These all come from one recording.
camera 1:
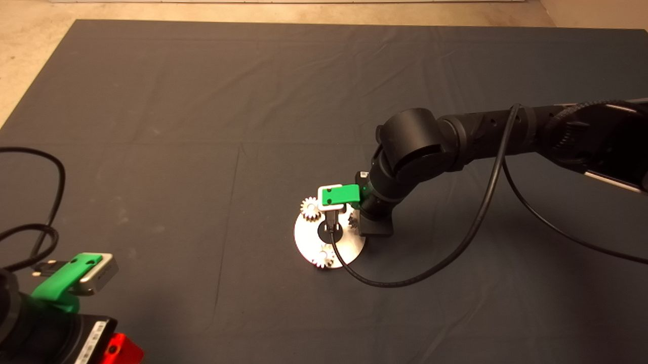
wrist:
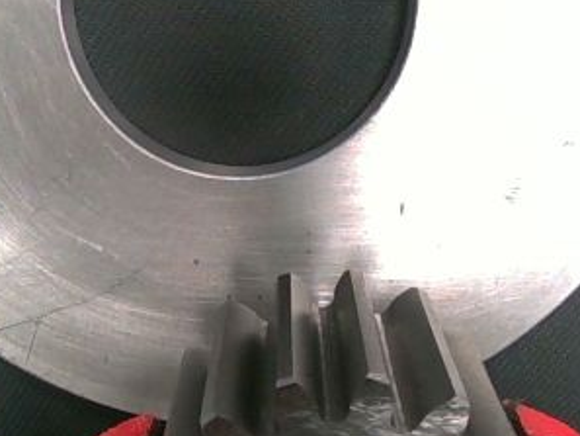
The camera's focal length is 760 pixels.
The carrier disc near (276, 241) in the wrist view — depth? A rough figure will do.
~12 centimeters
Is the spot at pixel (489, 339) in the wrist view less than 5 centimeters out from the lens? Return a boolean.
false
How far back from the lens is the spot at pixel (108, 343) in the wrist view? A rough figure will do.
~12 centimeters
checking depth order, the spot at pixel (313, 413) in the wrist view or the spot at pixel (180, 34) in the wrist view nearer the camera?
the spot at pixel (313, 413) in the wrist view
